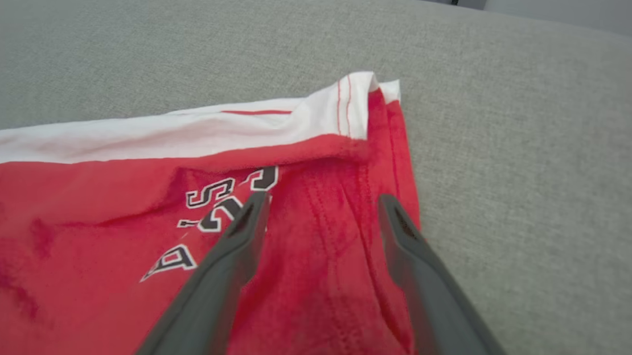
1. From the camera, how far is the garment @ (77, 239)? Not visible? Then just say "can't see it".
13.8 cm.
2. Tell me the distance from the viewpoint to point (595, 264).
10.5 cm.
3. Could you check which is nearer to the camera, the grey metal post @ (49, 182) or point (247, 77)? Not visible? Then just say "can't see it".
can't see it
